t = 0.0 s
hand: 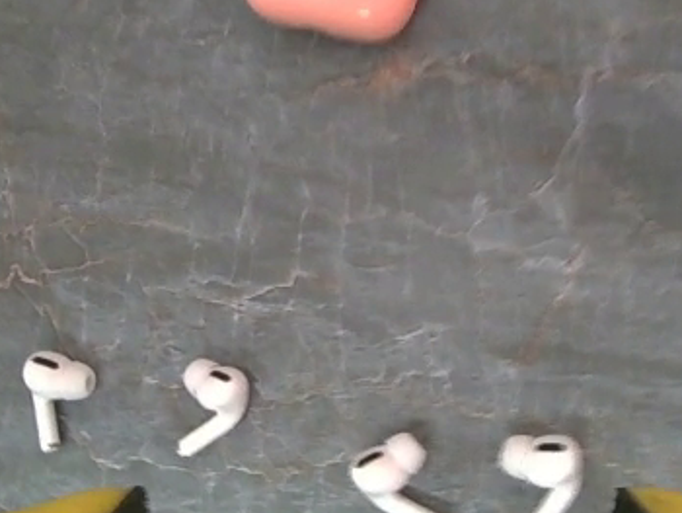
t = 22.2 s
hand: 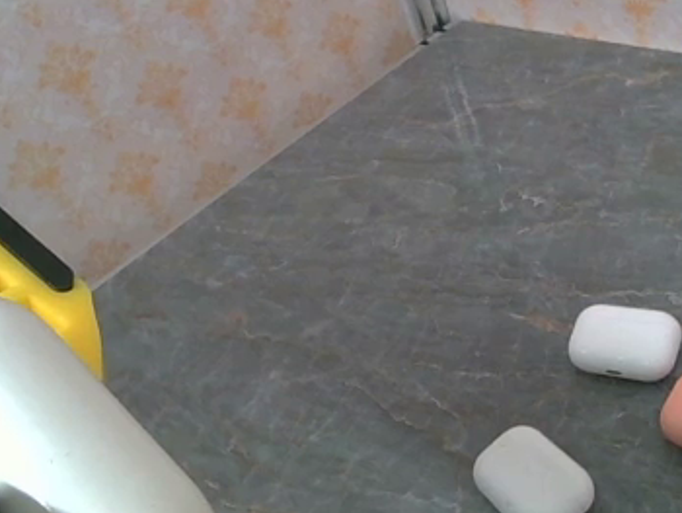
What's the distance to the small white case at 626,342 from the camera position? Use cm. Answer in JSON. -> {"answer_cm": 41.8}
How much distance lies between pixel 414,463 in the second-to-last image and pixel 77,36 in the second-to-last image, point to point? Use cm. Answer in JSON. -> {"answer_cm": 19.6}
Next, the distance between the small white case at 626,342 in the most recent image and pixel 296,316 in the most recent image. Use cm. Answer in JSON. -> {"answer_cm": 24.7}
